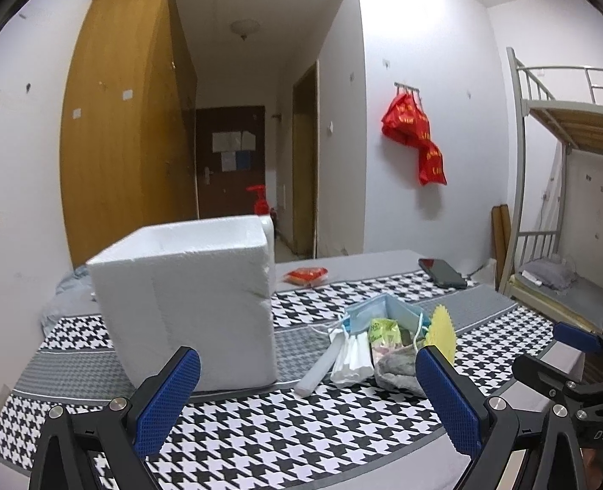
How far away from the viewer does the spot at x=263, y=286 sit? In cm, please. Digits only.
22.8
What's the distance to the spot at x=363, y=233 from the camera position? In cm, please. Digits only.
155.0
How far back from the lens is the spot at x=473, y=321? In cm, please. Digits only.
36.2
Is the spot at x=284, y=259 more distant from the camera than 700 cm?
No.
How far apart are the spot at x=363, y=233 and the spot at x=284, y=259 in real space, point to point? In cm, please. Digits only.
160.9
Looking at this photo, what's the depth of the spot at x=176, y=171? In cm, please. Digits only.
220.3
